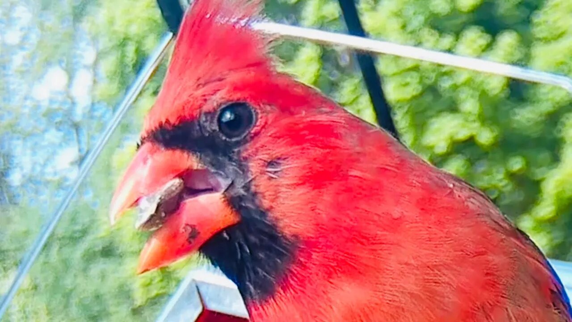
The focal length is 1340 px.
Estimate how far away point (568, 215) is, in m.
0.26
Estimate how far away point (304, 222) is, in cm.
19.8
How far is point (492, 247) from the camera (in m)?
0.21
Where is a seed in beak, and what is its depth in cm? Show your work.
Pixel: (158, 205)
Edges: (136, 228), (182, 180)
Size in the image = √((182 − 136)² + (228 − 180)²) = 66 px
True size ≈ 1.0 cm
Depth = focal length × true size ÷ size in the image = 1340 × 1.0 ÷ 66 = 20.3 cm
